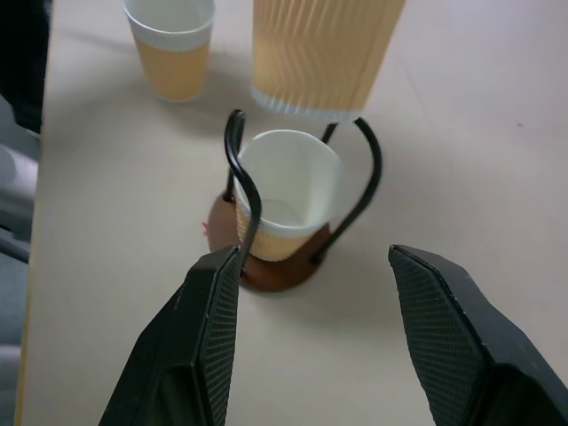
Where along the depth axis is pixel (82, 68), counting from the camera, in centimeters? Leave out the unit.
34.3
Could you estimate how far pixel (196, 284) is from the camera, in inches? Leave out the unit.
3.0
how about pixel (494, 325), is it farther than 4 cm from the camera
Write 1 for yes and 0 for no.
1
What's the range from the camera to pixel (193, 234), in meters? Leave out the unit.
0.293
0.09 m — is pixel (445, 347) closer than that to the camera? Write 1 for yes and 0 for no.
1
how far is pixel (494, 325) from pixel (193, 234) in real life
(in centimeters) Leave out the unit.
25.4
